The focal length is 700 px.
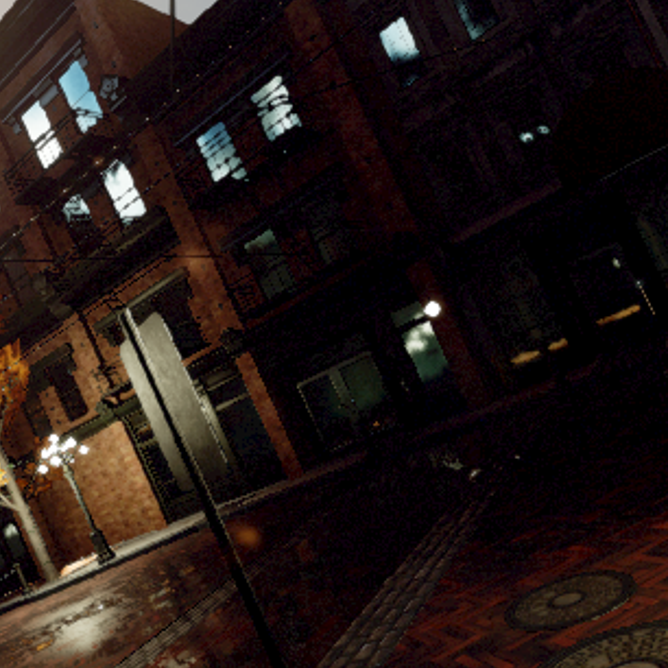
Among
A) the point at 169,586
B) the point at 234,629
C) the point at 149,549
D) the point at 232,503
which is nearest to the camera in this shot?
the point at 234,629

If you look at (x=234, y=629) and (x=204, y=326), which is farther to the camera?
(x=204, y=326)

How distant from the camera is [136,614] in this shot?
30.4 ft

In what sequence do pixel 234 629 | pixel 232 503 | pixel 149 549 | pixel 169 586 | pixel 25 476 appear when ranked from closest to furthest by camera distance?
pixel 234 629 → pixel 169 586 → pixel 149 549 → pixel 232 503 → pixel 25 476

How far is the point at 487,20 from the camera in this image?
16.0 meters

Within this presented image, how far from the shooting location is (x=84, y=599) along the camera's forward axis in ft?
43.1

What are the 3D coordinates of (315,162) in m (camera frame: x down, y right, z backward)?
(-3.91, -0.61, -17.16)

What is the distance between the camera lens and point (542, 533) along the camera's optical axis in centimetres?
593

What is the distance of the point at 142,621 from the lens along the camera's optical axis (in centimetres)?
865

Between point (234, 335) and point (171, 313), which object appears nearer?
point (234, 335)

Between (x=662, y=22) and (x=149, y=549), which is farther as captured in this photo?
(x=149, y=549)

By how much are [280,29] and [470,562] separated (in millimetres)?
14567

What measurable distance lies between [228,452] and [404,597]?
13.6 meters

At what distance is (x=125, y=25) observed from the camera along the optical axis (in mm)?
19790

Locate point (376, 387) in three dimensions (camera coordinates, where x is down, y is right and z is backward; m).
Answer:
(1.45, 0.93, -18.07)

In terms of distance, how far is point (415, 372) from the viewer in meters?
16.6

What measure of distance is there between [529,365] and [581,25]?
6.67 metres

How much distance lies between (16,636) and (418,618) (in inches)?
406

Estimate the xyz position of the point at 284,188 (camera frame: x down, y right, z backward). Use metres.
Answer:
(-3.41, -1.35, -17.51)

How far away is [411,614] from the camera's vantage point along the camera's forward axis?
5152mm

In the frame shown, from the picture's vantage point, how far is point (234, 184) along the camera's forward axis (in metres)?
16.5

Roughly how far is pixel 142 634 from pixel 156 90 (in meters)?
14.5

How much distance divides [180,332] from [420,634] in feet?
45.8
